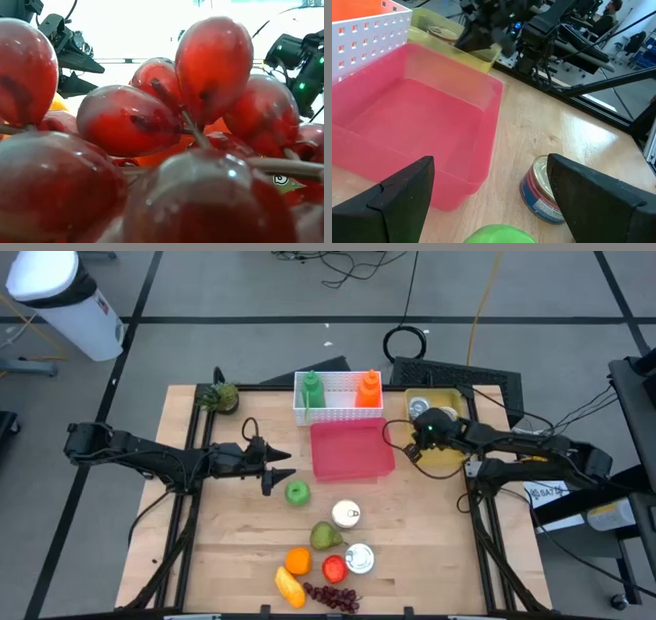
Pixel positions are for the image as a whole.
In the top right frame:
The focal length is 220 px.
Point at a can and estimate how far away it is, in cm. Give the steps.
Position in the image: (543, 189)
Edges: (531, 165), (546, 222)
Size in the image = √((546 - 531)² + (222 - 165)²) = 59 px
Real size ≈ 7.2 cm
Distance from the camera = focal length · real size / size in the image = 220 · 7.2 / 59 = 26.8 cm
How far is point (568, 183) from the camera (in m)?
0.09
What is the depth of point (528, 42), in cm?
57.4
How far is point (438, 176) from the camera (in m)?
0.20
